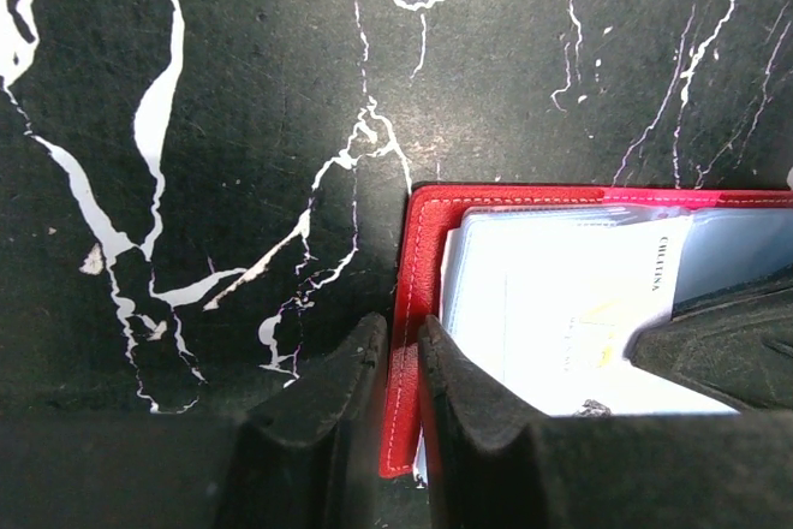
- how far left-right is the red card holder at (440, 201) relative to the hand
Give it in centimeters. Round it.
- 1 cm right.
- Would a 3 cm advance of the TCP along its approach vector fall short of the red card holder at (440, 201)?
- No.
